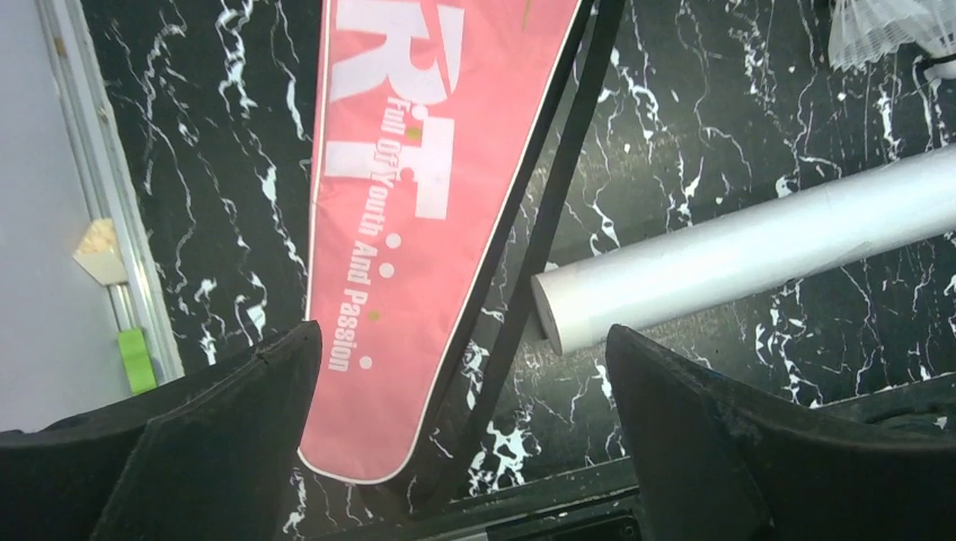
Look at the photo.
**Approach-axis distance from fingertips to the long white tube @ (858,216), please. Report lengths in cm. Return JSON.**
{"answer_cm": 18.0}

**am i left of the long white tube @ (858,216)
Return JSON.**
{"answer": true}

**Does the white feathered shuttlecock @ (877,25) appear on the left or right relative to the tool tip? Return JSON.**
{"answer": "right"}

